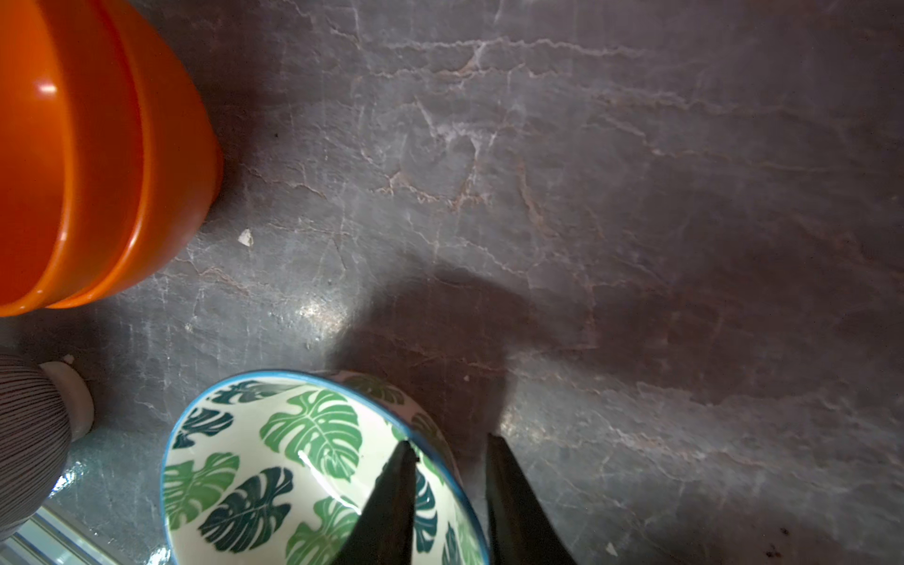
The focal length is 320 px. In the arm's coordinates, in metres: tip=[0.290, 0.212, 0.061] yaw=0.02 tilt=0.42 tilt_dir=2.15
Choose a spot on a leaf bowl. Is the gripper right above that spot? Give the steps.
Leaf bowl: pixel (280, 446)
Spot straight below the gripper: (473, 385)
Offset right in the picture ≈ -0.080 m
Offset up in the picture ≈ -0.023 m
Picture right, in the arm's axes = (cos(yaw), sin(yaw)) = (cos(0.02), sin(0.02)) = (1.000, 0.020)
Picture up, in the arm's axes = (-sin(yaw), cos(yaw)) = (-0.020, 1.000)
Move = offset right · picture right + offset up · picture up = -0.080 · (1.000, 0.020) + (-0.023) · (-0.020, 1.000) = (-0.080, -0.025) m
Goal = tip + move = (0.290, 0.212) + (-0.080, -0.025) = (0.210, 0.187) m
Length of the move = √((-0.080)² + (-0.025)²) = 0.084 m
Lined up (within 0.02 m)? 0.084 ≥ 0.02, so no
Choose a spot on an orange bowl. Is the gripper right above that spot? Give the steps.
Orange bowl: pixel (70, 124)
Spot straight below the gripper: (473, 385)
Offset right in the picture ≈ -0.094 m
Offset up in the picture ≈ 0.088 m
Picture right, in the arm's axes = (cos(yaw), sin(yaw)) = (cos(0.02), sin(0.02)) = (1.000, 0.020)
Picture up, in the arm's axes = (-sin(yaw), cos(yaw)) = (-0.020, 1.000)
Move = offset right · picture right + offset up · picture up = -0.094 · (1.000, 0.020) + 0.088 · (-0.020, 1.000) = (-0.096, 0.086) m
Goal = tip + move = (0.290, 0.212) + (-0.096, 0.086) = (0.194, 0.298) m
Length of the move = √((-0.096)² + 0.086²) = 0.129 m
Lined up (within 0.02 m)? 0.129 ≥ 0.02, so no
